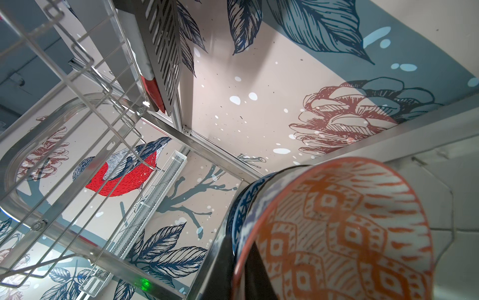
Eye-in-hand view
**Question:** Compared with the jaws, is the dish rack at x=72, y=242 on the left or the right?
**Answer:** Left.

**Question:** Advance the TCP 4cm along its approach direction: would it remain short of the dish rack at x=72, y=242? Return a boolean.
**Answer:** True

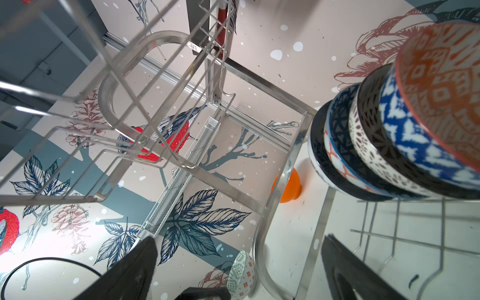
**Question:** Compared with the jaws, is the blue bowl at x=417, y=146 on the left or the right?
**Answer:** Right.

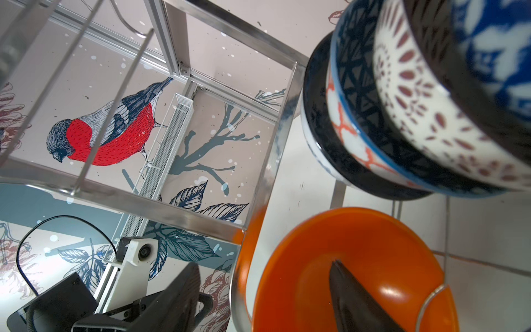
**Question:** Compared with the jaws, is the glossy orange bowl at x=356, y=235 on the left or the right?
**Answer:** Right.

